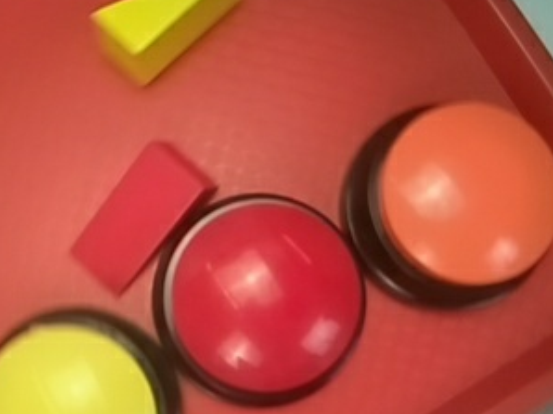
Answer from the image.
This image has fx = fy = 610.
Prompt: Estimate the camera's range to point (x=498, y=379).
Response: about 0.264m

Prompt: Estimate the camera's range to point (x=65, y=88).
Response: about 0.276m

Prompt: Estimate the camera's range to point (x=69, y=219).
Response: about 0.263m

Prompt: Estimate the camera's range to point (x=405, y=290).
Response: about 0.256m

